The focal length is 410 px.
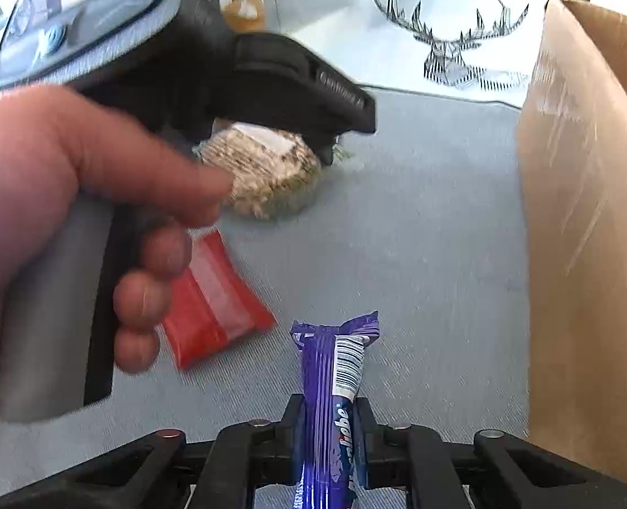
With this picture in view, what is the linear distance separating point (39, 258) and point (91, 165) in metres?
0.027

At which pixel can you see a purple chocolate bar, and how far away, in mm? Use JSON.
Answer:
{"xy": [334, 381], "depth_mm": 131}

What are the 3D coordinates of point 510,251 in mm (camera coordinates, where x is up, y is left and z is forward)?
(4, -118, 231)

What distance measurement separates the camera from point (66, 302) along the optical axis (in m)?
0.093

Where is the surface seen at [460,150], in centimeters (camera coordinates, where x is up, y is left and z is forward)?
(8.2, -11.0, 29.7)

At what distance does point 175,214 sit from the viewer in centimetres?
12.9

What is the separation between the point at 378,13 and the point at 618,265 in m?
0.456

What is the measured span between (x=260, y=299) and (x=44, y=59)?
0.164 metres

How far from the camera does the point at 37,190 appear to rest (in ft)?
0.252

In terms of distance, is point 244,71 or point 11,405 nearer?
point 11,405

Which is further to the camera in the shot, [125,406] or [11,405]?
[125,406]

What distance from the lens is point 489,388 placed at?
17.8cm

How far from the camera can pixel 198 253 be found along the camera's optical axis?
0.240m

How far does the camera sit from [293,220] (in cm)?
26.3

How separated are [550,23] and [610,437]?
0.789 ft

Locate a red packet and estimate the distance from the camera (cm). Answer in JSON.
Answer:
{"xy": [218, 308], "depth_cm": 21.4}

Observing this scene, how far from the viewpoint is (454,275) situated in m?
0.223

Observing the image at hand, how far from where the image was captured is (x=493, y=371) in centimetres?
18.4

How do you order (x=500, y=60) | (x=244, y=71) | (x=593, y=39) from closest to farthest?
1. (x=244, y=71)
2. (x=593, y=39)
3. (x=500, y=60)
